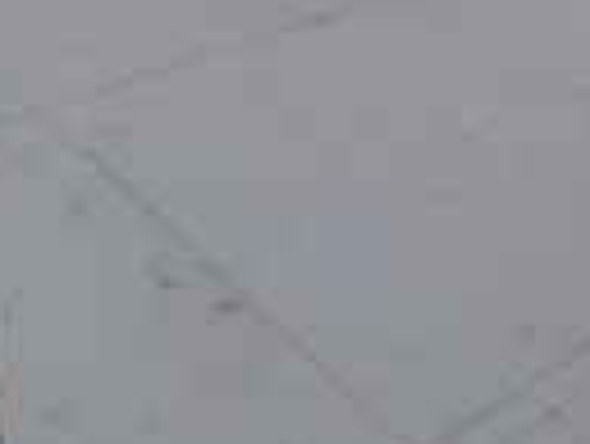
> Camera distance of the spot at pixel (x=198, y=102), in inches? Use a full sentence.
Relative to the camera, the spot at pixel (x=198, y=102) sits at a depth of 9.7 inches.
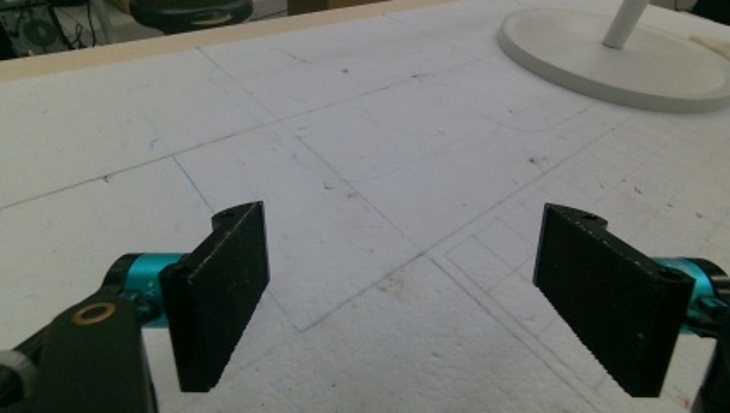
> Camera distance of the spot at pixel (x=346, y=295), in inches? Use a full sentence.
Relative to the camera, the spot at pixel (x=346, y=295) sits at a depth of 5.8 inches.
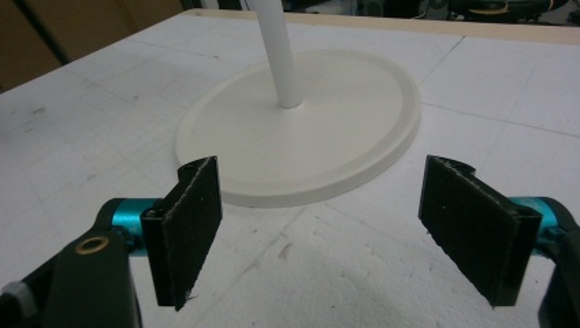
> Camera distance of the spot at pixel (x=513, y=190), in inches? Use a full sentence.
Relative to the camera, the spot at pixel (x=513, y=190) sits at a depth of 6.4 inches.
